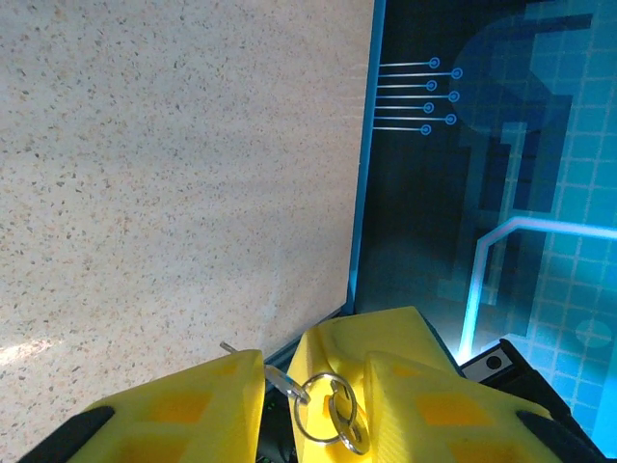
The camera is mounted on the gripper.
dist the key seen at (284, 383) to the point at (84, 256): 8 inches
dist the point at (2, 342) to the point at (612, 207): 27 inches
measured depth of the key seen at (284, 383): 4 inches
